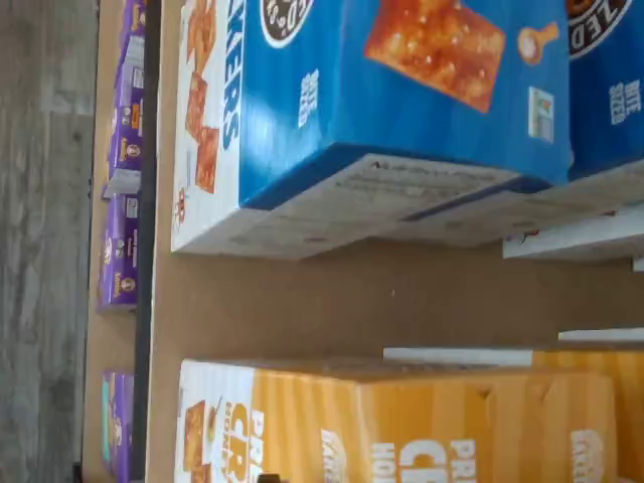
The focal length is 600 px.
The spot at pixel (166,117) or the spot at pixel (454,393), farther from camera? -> The spot at pixel (166,117).
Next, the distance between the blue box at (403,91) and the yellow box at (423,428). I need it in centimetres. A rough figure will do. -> 8 cm.
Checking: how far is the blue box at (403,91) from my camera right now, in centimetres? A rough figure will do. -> 14 cm.
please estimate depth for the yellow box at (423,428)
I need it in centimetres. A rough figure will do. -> 13 cm.
